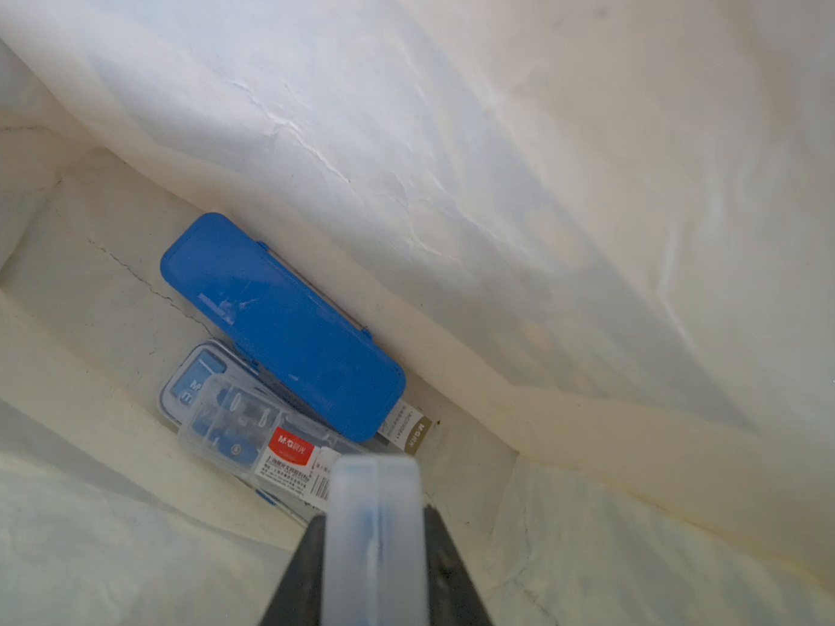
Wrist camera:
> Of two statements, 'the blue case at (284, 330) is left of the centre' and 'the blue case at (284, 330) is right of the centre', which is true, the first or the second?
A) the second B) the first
B
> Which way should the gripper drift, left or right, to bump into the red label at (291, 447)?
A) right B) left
B
